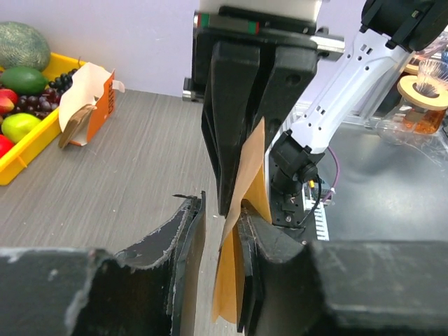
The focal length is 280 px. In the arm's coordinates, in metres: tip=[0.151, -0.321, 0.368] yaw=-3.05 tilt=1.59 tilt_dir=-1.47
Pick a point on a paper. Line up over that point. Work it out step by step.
Paper: at (250, 194)
Going straight down, the gripper lands at: (201, 331)
Offset right in the image ≈ 0.015 m
Offset up in the image ≈ -0.004 m
Image right, in the arm's axes = (cos(yaw), sin(yaw)) = (cos(-3.05), sin(-3.05)) = (-0.996, -0.091)
Image up, in the arm's axes = (-sin(yaw), cos(yaw)) = (0.091, -0.996)
Move = offset right · image right + offset up · image up = 0.015 · (-0.996, -0.091) + (-0.004) · (0.091, -0.996) = (-0.015, 0.003) m
New position = tip + move = (0.151, -0.321) + (-0.015, 0.003) = (0.136, -0.318) m
Distance to move = √((-0.015)² + 0.003²) = 0.015 m
Lined up to begin with (within 0.02 m)? 0.015 < 0.02, so yes
